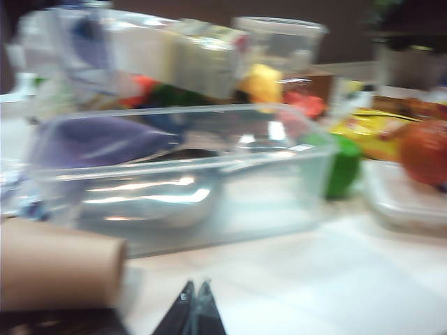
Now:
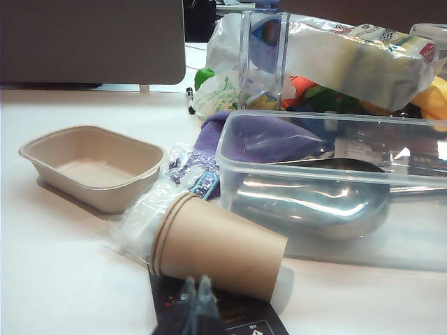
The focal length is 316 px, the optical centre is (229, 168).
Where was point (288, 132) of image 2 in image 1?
[131, 130]
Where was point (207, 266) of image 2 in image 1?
[30, 291]
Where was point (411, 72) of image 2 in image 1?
[226, 61]
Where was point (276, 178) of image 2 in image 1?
[101, 180]
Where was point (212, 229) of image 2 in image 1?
[29, 250]
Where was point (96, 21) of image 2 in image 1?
out of view
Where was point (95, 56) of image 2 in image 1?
out of view
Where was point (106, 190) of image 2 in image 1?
out of view
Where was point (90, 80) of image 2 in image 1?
out of view
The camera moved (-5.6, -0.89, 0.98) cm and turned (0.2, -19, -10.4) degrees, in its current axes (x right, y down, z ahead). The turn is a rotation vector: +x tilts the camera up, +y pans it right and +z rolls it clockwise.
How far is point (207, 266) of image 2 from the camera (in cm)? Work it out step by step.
Same point in image 1: (30, 291)
Lens distortion: small
With the camera's turn undone = (30, 291) rotated by (-0.2, 19, 10.4) degrees = (139, 251)
Disparity in x = 139 - 207 = -68 px
Pixels from centre = 139 - 229 = -90 px
Depth = (focal length * move right - pixels from centre * move ahead) / disparity = (316 * (-5.6) - (-90) * 0.98) / (-68) = (-1769.6 - (-88.2)) / (-68) = -1681.4 / (-68) = 24.7 cm
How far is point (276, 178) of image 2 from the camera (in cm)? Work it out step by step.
Same point in image 1: (101, 180)
Lens distortion: small
With the camera's turn undone = (101, 180) rotated by (-0.2, 19, 10.4) degrees = (211, 168)
Disparity in x = 211 - 276 = -65 px
Pixels from centre = 211 - 229 = -18 px
Depth = (focal length * move right - pixels from centre * move ahead) / disparity = (316 * (-5.6) - (-18) * 0.98) / (-65) = (-1769.6 - (-17.64)) / (-65) = -1751.96 / (-65) = 27.0 cm
